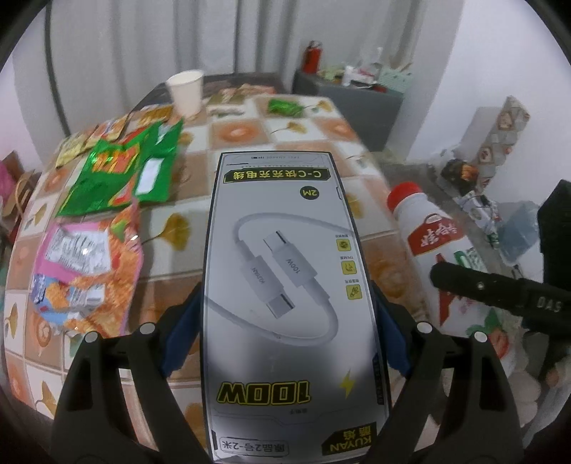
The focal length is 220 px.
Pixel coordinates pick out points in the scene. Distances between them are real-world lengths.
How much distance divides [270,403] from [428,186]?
1.411 m

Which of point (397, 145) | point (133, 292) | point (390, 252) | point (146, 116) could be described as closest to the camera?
point (133, 292)

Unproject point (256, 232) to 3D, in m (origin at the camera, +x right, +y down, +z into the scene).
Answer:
(-0.015, 0.003, 0.112)

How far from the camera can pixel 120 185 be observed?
0.710ft

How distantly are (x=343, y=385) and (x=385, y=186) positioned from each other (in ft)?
0.950

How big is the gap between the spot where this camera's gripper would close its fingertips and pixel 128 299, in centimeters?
13.0

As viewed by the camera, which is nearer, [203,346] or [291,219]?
[203,346]

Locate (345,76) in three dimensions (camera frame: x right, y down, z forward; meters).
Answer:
(0.280, -0.708, 0.832)

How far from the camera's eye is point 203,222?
0.735ft

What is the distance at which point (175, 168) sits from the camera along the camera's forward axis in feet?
0.896

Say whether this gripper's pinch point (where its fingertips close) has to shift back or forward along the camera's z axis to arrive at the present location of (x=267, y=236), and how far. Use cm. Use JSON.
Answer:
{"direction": "back", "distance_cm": 2.0}

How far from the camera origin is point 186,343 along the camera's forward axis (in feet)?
0.254

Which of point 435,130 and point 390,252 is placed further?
point 435,130

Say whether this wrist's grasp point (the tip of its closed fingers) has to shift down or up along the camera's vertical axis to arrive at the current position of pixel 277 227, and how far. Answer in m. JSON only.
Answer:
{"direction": "up", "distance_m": 0.034}

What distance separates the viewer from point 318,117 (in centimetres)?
41.3

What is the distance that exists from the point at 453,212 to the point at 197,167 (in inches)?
52.37

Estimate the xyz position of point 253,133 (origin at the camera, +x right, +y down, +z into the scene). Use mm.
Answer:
(-56, -158, 344)

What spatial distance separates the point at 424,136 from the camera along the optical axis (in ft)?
3.586

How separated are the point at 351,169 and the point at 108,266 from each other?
0.332 meters

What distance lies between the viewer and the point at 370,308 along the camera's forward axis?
3.62 inches

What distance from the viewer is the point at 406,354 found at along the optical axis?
6.2 centimetres

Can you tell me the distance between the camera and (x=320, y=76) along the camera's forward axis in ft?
3.005

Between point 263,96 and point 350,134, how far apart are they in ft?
0.726

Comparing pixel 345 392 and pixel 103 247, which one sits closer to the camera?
pixel 345 392

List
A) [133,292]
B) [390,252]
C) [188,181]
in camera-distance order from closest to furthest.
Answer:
[133,292] → [390,252] → [188,181]

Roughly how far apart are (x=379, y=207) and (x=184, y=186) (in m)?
0.251

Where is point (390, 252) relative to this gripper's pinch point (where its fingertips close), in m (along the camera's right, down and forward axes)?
(0.116, -0.007, 0.094)
